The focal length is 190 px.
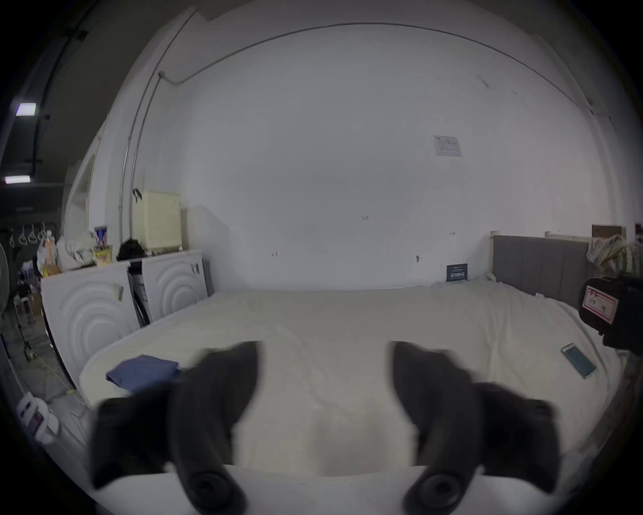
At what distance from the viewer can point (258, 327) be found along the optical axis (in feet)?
2.364

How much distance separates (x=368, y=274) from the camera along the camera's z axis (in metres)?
1.243

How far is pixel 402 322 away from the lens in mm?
680

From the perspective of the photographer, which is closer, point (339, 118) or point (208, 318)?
point (208, 318)

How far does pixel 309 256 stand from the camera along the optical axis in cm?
130.0

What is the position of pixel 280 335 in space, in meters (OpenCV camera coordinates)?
(-0.151, 0.285, 0.654)

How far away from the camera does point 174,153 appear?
142.7 cm

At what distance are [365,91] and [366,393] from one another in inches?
69.05

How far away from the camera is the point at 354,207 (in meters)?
1.214

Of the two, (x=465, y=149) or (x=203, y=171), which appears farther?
(x=203, y=171)

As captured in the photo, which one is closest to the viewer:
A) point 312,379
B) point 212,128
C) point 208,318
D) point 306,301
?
point 312,379

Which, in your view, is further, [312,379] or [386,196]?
[386,196]

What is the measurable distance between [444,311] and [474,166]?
1135mm

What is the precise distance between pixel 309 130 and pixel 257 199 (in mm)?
645

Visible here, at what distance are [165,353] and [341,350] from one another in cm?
62.5

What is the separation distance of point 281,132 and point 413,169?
0.994 metres

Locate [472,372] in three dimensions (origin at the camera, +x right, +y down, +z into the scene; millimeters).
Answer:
(388, 294, 332)

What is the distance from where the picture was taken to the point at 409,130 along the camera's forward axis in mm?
1074

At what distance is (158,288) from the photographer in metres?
0.876

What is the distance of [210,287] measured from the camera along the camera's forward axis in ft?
4.910

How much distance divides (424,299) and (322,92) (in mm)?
1620

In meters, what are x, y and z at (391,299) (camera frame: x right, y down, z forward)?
(0.363, 0.218, 0.937)

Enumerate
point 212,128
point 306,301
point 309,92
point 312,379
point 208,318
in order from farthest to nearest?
1. point 212,128
2. point 309,92
3. point 306,301
4. point 208,318
5. point 312,379
